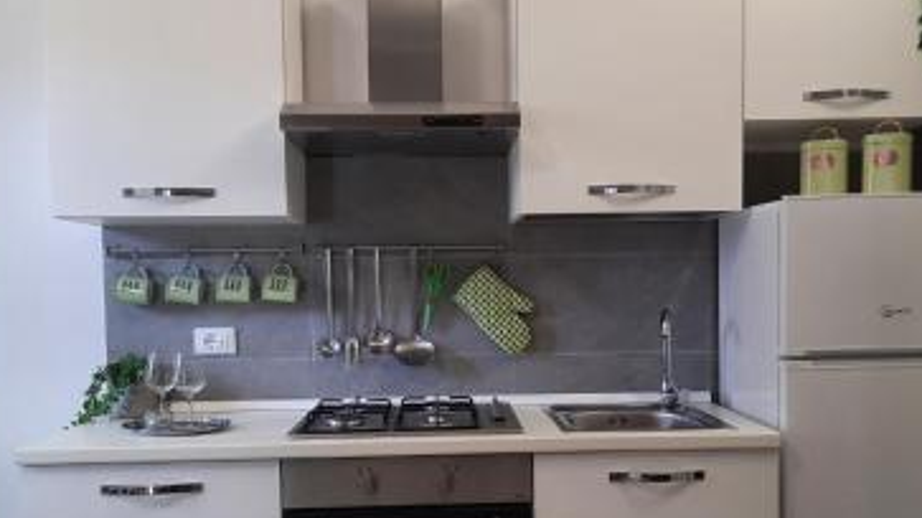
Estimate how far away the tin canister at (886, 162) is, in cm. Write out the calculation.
Edge pixels: (886, 122), (886, 195)
Real size ≈ 18.5 cm
Size in pixels = 195 − 122 = 73 px
Focal length ≈ 820 px
Distance = focal length × real size ÷ size in pixels = 820 × 18.5 ÷ 73 = 207.8 cm
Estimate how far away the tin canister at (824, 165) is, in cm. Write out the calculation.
Edge pixels: (824, 127), (824, 195)
Real size ≈ 17.5 cm
Size in pixels = 195 − 127 = 68 px
Distance = focal length × real size ÷ size in pixels = 820 × 17.5 ÷ 68 = 211.0 cm
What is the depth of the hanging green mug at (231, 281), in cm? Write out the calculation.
Edge pixels: (237, 252), (237, 304)
Real size ≈ 15.0 cm
Size in pixels = 304 − 252 = 52 px
Distance = focal length × real size ÷ size in pixels = 820 × 15.0 ÷ 52 = 236.5 cm
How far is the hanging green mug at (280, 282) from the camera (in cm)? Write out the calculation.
Edge pixels: (280, 259), (280, 304)
Real size ≈ 13.1 cm
Size in pixels = 304 − 259 = 45 px
Distance = focal length × real size ÷ size in pixels = 820 × 13.1 ÷ 45 = 238.7 cm
